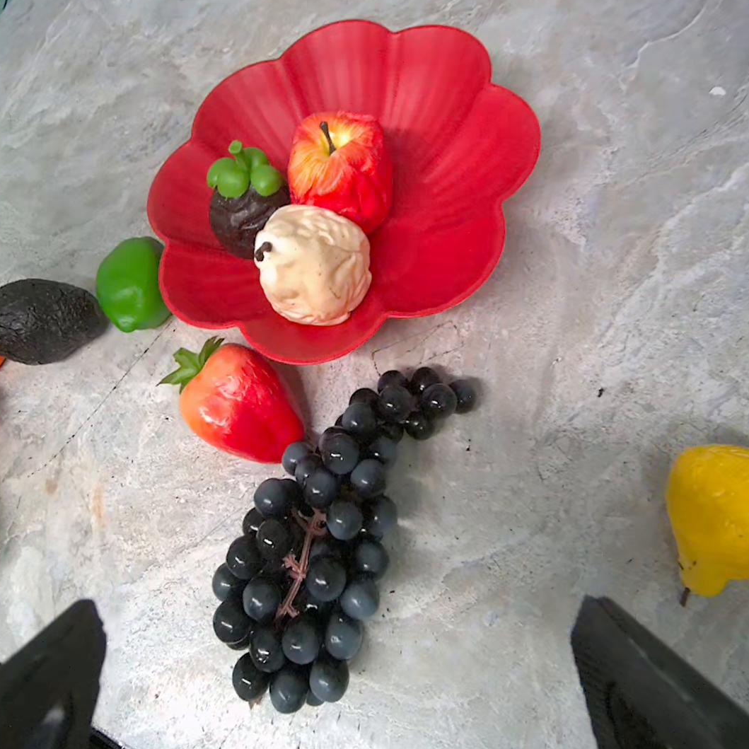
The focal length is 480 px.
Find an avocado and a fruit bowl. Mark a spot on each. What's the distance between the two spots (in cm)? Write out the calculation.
Avocado: pixel (42, 316), depth: about 32.8 cm
Fruit bowl: pixel (462, 131), depth: about 31.8 cm
Gap in the image plane: about 30.8 cm
Depth gap = 32.8 - 31.8 = 1.0 cm
Distance = sqrt(gap in the image plane^2 + depth gap^2) = sqrt(30.8^2 + 1.0^2) = 30.8 cm
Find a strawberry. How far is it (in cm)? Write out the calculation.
Position in the image: (235, 399)
Opposite edges: (200, 351), (274, 462)
Size in pixels = sqrt((274 - 200)^2 + (462 - 351)^2) = 133 px
True size: about 7.5 cm
Depth = focal length * true size / size in pixels = 480 * 7.5 / 133 = 27.1 cm
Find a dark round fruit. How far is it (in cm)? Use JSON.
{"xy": [250, 682], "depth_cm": 21.9}
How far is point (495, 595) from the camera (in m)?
0.236
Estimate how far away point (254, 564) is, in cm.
22.5
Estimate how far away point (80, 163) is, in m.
0.458
